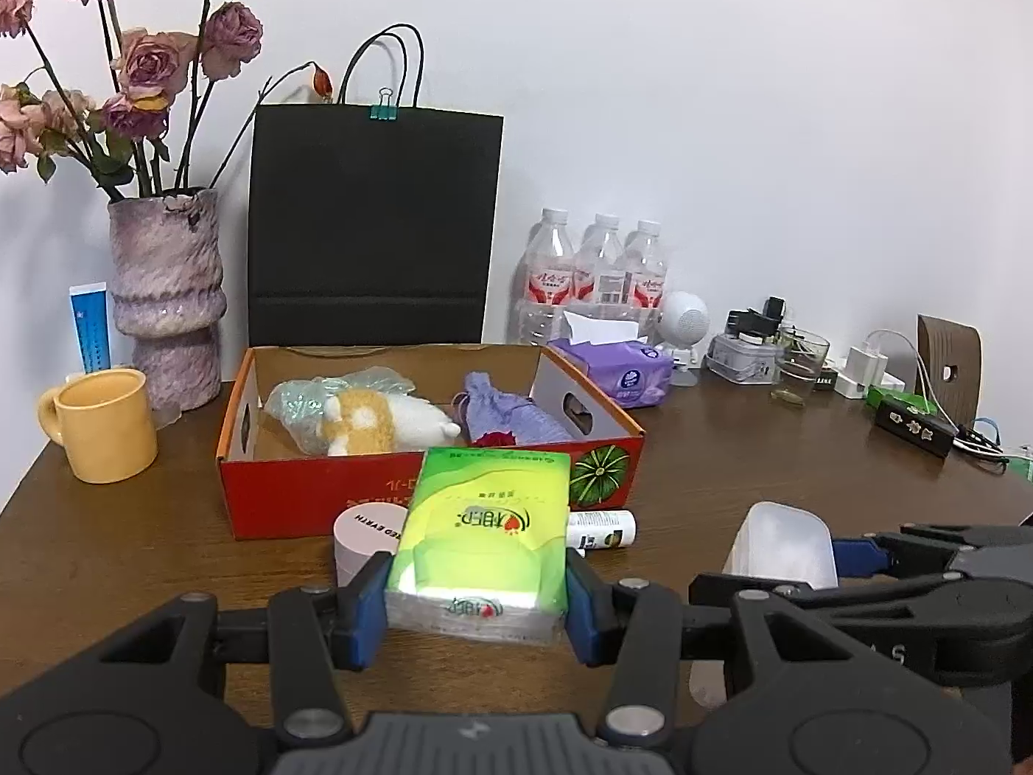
Q: What's the green tissue pack's width?
(a) 8.0 cm
(b) 4.4 cm
A: (b) 4.4 cm
Q: Estimate the distance between the camera and the green tissue pack.
(a) 27.5 cm
(b) 14.5 cm
A: (b) 14.5 cm
